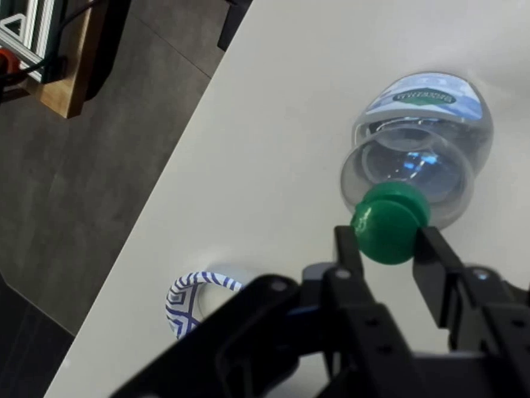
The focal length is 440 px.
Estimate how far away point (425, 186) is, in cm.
20.4
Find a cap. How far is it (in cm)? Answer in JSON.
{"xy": [390, 216], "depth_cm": 17.3}
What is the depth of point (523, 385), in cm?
7.6
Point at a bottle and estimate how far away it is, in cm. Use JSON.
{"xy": [422, 133], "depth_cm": 22.2}
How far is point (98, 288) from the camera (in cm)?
206.5
